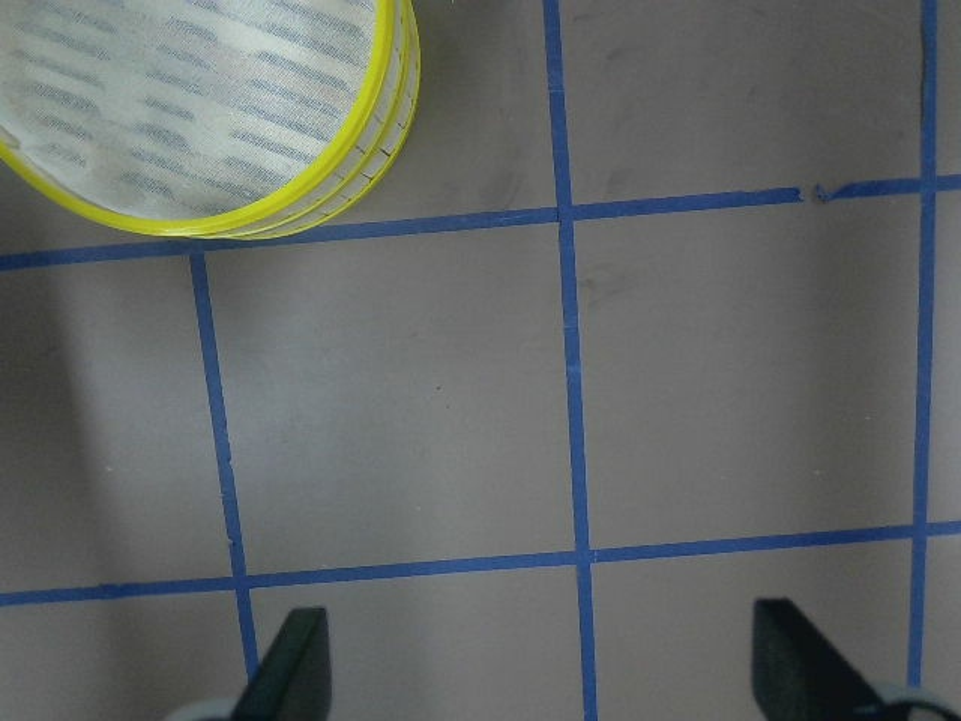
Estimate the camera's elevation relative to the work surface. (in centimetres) 46.2
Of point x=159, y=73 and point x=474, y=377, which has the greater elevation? point x=159, y=73
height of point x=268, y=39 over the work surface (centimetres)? 8.4
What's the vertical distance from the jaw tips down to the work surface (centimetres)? 31.5
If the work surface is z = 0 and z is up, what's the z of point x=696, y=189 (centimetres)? 0.0
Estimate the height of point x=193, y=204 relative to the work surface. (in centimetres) 8.7
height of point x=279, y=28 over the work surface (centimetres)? 8.5
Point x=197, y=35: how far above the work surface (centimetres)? 8.4
